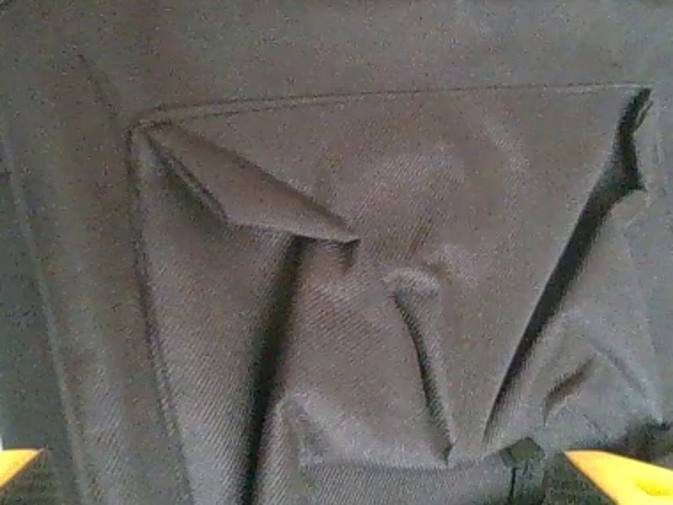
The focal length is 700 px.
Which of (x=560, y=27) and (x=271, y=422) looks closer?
(x=271, y=422)

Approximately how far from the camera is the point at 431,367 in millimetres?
217

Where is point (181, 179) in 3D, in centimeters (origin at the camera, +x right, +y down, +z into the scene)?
(-3.9, -1.8, 17.6)

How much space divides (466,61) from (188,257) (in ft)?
0.41

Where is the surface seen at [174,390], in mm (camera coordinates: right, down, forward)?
(-40, 34, 172)

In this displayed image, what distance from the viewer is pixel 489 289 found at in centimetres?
23.7

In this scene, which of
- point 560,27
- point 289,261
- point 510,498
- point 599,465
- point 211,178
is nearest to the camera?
point 599,465

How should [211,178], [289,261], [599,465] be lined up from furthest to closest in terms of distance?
[289,261] → [211,178] → [599,465]

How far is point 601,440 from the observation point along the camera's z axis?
269mm

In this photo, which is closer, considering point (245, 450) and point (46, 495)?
point (46, 495)

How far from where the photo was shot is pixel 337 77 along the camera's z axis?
0.21 m

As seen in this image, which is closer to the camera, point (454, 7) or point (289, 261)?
point (289, 261)

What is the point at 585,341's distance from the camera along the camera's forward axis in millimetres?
258

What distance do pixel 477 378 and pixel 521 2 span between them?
136 millimetres

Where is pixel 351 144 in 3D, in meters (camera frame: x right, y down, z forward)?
(0.004, -0.033, 0.211)

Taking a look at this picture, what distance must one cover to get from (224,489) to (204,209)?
72mm

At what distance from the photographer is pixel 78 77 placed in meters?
0.16

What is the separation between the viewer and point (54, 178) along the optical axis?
15.6cm

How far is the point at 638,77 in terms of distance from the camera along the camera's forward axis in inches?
11.80

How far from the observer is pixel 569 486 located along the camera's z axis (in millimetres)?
91

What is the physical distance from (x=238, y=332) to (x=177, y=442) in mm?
32

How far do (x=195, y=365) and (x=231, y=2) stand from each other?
9.9 cm

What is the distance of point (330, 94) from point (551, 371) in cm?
12.4
